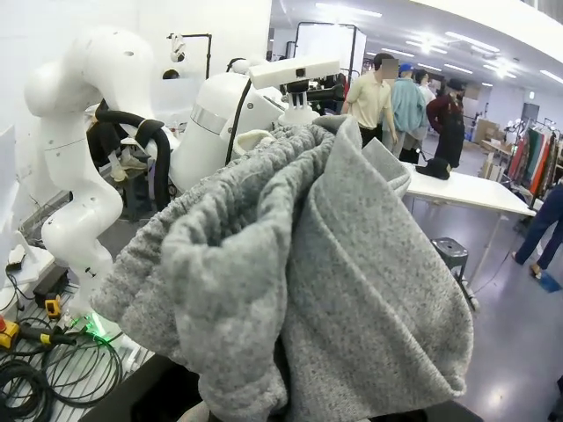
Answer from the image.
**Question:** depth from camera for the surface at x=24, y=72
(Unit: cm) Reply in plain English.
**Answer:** The z-distance from the camera to the surface at x=24, y=72 is 192.5 cm.

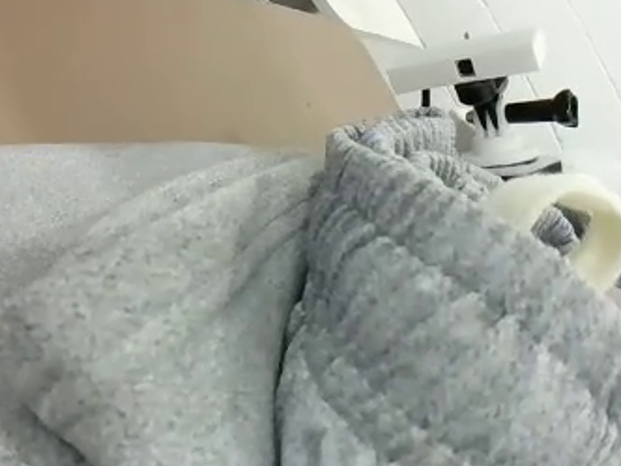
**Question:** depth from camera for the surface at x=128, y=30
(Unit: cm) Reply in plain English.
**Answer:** The z-distance from the camera to the surface at x=128, y=30 is 30.4 cm.

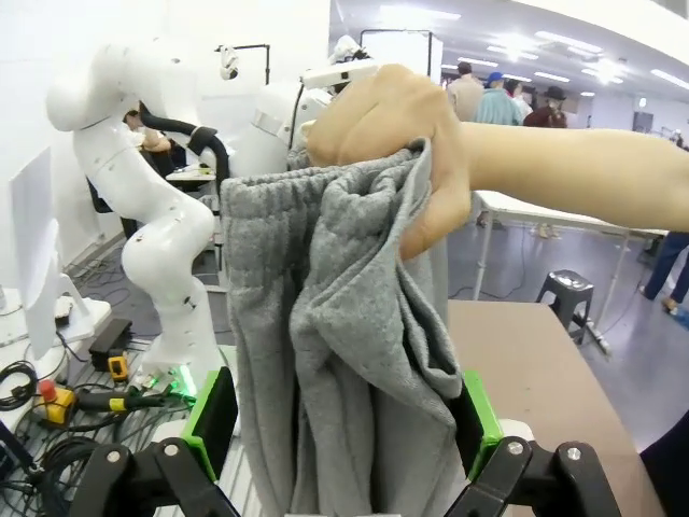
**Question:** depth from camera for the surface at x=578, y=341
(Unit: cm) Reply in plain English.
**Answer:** The z-distance from the camera to the surface at x=578, y=341 is 219.3 cm.

